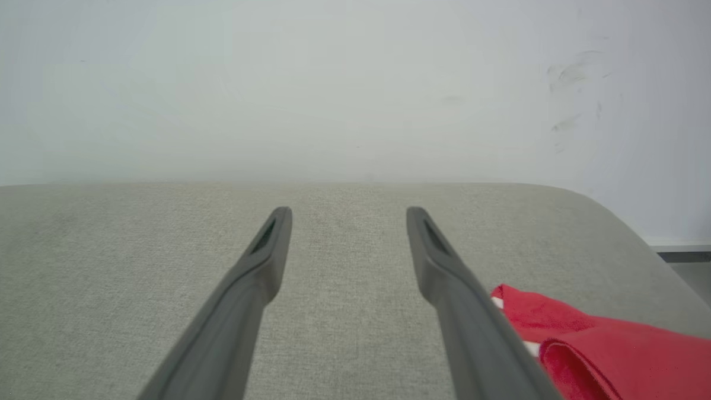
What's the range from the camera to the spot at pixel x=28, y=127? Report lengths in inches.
About 21.8 in from the camera.
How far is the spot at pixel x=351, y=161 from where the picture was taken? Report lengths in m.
0.571 m.
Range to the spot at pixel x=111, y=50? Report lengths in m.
I'd say 0.468 m.
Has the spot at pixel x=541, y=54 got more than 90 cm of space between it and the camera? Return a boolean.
false
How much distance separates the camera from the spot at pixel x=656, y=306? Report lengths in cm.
The spot at pixel x=656, y=306 sits about 24.8 cm away.
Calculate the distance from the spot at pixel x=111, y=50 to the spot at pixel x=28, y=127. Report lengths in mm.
The distance is about 303 mm.
